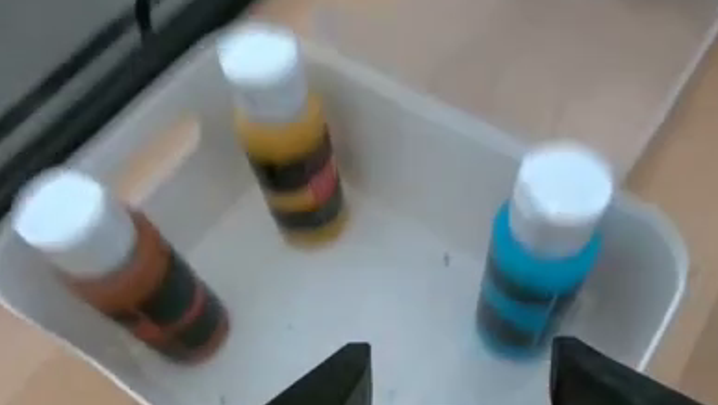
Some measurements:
The z-distance from the camera to the surface at <114, 36> is 64.5in.
From the camera, the surface at <327, 322> is more distant than the surface at <269, 65> by 2.1in.
The camera is separated from the surface at <633, 166> by 11.4in.
Between the surface at <381, 288> and the surface at <676, 21>, the greater distance from the camera belongs to the surface at <676, 21>.
The Euclidean distance from the surface at <676, 21> to the surface at <327, 322> measures 10.4in.
From where the picture was taken, the surface at <650, 307> is about 7.2in away.
The surface at <114, 36> lies at a distance from the surface at <650, 307> of about 66.5in.
